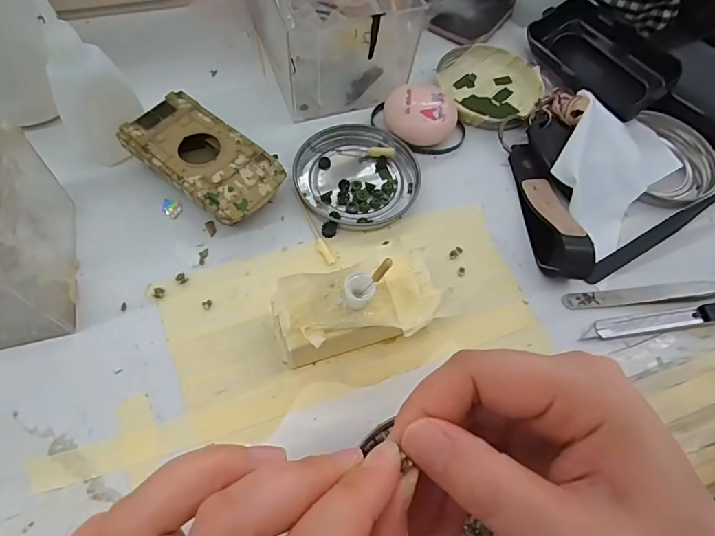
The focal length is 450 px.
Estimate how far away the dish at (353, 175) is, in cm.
28.9
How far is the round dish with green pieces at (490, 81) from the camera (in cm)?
33.6
